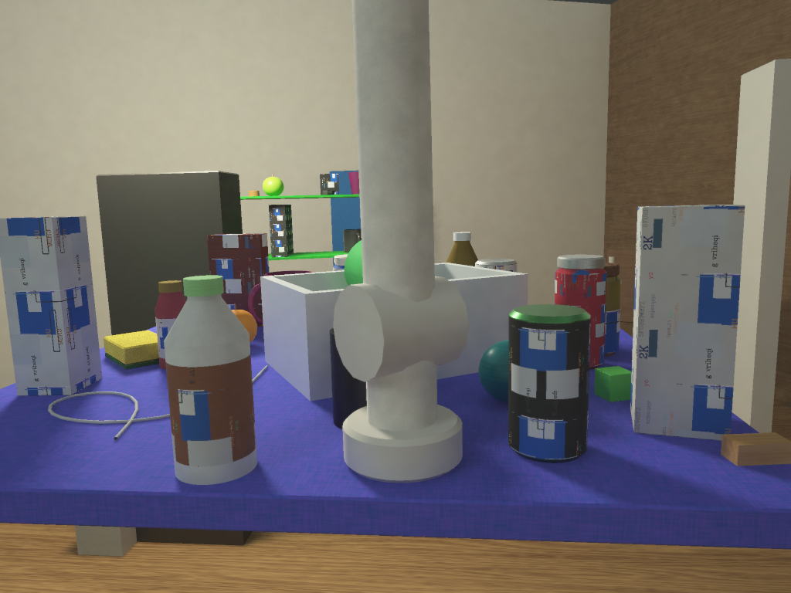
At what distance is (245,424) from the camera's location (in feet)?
1.555

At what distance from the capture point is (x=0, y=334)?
3.641 metres

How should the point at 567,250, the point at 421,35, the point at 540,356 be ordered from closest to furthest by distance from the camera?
the point at 421,35 → the point at 540,356 → the point at 567,250

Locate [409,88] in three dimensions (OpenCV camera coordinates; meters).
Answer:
(0.010, -0.152, 0.433)

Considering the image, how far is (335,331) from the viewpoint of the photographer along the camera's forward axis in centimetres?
49.0

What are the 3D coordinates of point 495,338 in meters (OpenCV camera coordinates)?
(0.128, 0.054, 0.758)

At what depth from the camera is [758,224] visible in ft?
6.037

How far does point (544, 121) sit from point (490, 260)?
3.716m

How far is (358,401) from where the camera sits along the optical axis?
55.6 centimetres

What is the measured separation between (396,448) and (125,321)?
5.378ft

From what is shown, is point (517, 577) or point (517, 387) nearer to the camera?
point (517, 387)

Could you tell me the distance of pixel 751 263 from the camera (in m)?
1.890

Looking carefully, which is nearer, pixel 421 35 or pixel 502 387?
pixel 421 35

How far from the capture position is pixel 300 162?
12.924 feet

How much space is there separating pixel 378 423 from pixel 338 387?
3.99 inches

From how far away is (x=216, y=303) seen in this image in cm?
46.4

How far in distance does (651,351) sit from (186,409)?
39.6 cm
